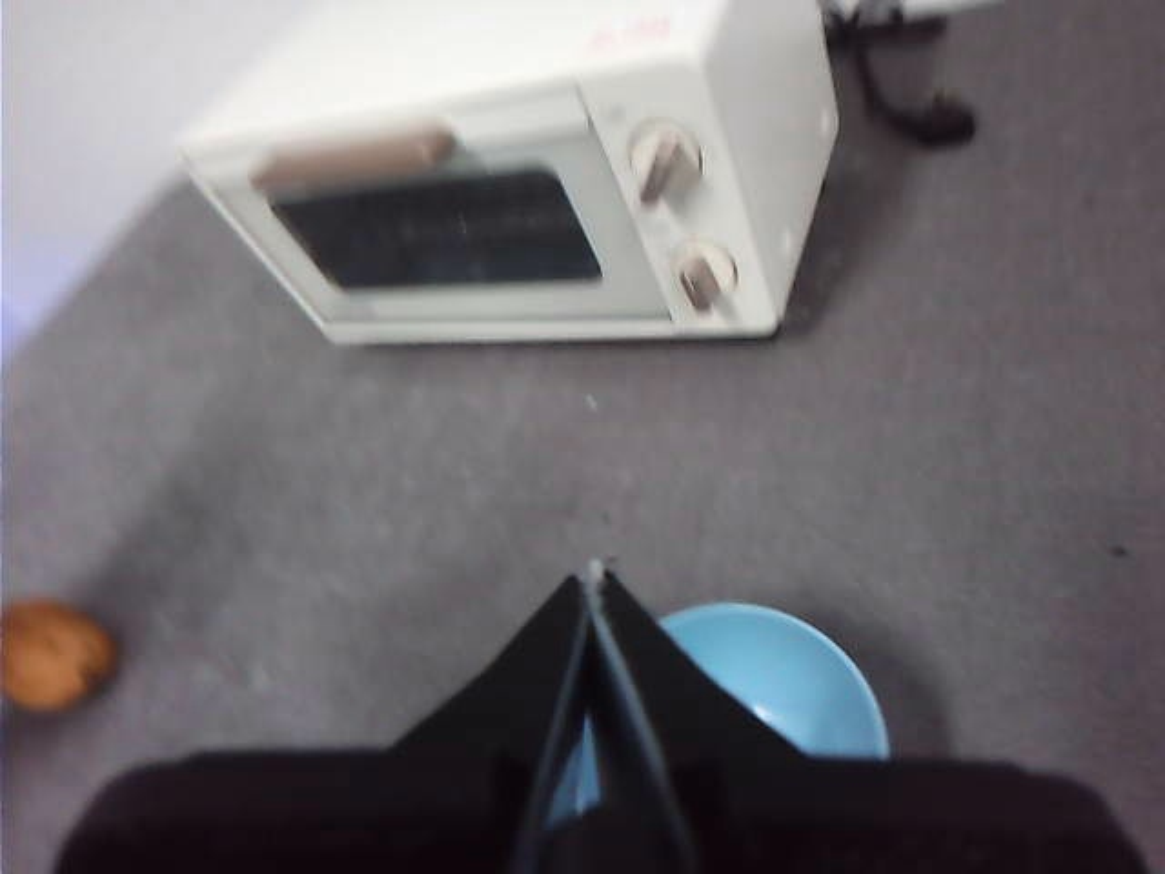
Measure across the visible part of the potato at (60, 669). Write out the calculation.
True size ≈ 6.7 cm
Endpoints: (60, 601), (60, 711)
Size in pixels = 711 - 601 = 110 px
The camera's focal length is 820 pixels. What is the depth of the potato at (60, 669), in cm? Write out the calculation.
Depth = focal length · true size / size in pixels = 820 · 6.7 / 110 = 49.9 cm
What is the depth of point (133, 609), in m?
0.56
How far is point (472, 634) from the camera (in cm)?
45.3
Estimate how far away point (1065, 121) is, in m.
0.54
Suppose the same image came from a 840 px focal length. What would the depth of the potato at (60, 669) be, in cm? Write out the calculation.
Depth = focal length · true size / size in pixels = 840 · 6.7 / 110 = 51.2 cm
